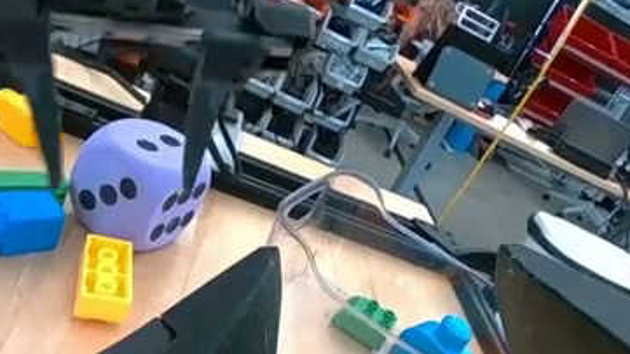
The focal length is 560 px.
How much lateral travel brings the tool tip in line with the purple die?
Left by 15 centimeters
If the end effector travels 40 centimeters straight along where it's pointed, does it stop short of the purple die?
No
